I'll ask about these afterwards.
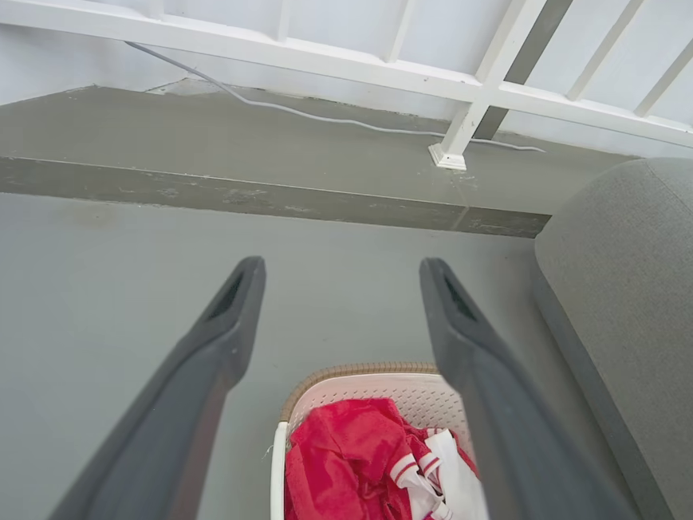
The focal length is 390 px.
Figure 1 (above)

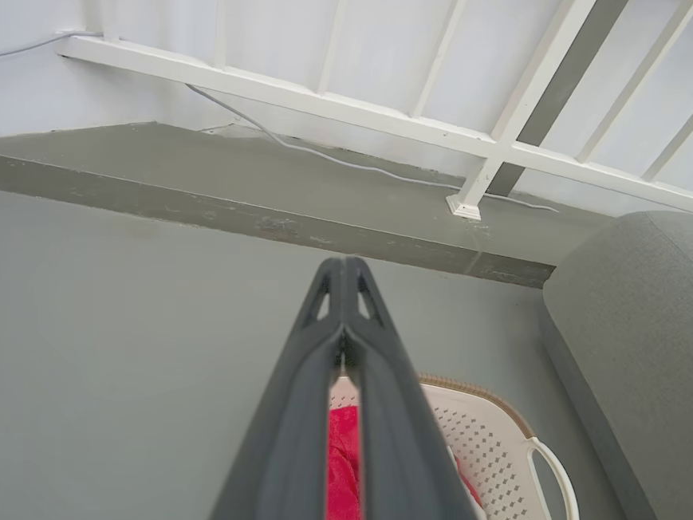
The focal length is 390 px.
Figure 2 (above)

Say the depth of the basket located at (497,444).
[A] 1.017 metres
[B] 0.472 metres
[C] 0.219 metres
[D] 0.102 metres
B
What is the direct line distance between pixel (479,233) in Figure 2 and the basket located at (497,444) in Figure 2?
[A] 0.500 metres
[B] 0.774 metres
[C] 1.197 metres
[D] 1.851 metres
A
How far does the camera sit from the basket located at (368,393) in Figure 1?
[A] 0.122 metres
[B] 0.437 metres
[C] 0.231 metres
B
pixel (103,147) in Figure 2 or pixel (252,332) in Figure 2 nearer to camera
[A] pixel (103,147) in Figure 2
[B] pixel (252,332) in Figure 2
B
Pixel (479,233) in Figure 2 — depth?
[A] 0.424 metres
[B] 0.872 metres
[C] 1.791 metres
B
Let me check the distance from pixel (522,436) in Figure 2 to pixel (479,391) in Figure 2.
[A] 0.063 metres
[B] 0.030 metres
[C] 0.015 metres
A
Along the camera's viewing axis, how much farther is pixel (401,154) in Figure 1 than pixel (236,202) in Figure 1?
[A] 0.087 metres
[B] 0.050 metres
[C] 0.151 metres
C
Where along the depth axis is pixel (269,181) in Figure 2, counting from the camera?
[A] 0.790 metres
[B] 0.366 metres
A
